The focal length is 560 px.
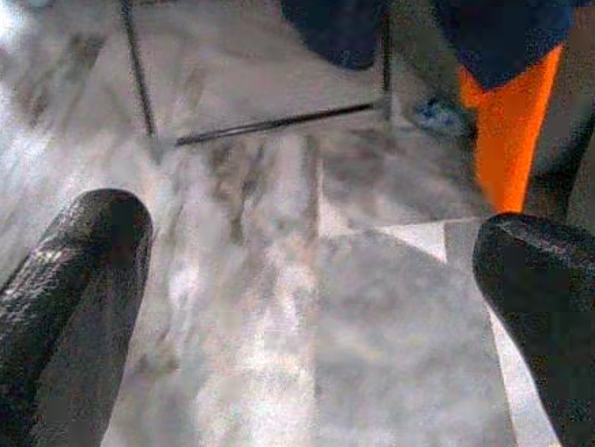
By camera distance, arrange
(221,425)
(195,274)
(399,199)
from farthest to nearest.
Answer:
1. (399,199)
2. (195,274)
3. (221,425)

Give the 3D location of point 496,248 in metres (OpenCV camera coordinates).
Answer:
(0.035, 0.004, 0.098)

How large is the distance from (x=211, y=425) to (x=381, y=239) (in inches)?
17.65

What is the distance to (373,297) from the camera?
95.2cm

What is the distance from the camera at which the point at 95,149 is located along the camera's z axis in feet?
3.795

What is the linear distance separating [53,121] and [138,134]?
0.195 meters

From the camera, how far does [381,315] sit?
93.1 centimetres

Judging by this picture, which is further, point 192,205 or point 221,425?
point 192,205

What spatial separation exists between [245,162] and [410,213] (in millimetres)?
351

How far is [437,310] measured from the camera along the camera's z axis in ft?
3.089

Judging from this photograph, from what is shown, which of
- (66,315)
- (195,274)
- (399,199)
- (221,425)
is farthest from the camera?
(399,199)

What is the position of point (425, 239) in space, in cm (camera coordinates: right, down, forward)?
(23.9, 2.9, 103.9)

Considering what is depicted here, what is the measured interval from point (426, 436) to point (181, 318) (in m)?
0.414

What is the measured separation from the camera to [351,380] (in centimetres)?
85.3

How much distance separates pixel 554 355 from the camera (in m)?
0.081

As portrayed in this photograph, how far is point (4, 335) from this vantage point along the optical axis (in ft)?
0.199

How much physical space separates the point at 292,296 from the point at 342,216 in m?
0.207

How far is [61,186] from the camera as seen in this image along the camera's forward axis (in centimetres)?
107.9

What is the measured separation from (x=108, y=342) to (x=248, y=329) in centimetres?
83.5

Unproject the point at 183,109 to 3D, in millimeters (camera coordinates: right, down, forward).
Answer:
(-261, -260, 1258)

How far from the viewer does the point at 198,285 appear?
94.5cm

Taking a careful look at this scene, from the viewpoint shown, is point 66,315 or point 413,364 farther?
point 413,364

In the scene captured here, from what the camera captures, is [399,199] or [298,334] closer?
[298,334]
